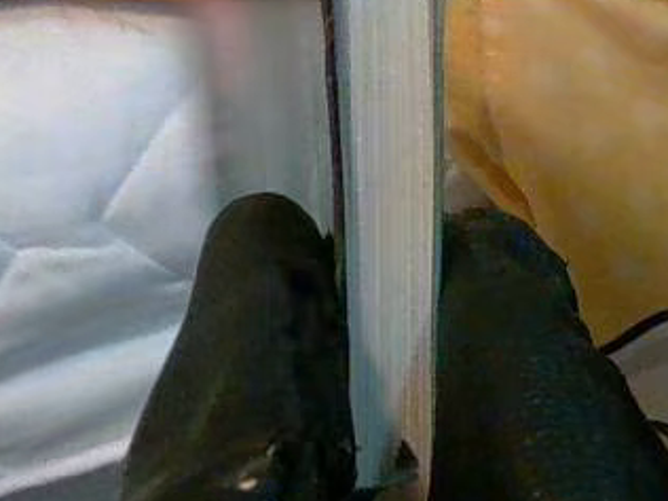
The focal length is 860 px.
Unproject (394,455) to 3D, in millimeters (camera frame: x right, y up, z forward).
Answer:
(5, -17, 73)

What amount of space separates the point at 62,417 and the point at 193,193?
0.371 feet

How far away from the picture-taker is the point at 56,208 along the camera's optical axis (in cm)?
34.8

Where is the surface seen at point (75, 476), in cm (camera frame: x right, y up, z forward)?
(-11.5, -9.9, 38.5)

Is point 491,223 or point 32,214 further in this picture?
point 32,214

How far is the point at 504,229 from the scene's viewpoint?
7.8cm

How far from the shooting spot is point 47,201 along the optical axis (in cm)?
34.7

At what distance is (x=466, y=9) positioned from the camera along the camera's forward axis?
1.093 feet

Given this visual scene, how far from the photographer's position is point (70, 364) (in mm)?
365

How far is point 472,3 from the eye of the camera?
13.08 inches

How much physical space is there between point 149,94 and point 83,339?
0.352 feet

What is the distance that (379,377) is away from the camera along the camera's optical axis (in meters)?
0.072

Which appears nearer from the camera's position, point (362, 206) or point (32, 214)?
point (362, 206)

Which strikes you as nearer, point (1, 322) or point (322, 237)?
point (322, 237)

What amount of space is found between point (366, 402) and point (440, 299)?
1.0 centimetres

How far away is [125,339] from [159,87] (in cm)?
10.8

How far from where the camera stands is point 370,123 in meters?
0.069

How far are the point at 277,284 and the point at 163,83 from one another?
30.7 centimetres

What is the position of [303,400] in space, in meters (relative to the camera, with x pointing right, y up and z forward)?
(-0.002, -0.011, 0.062)

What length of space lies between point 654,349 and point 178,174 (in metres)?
0.220

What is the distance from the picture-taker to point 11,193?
34.6cm
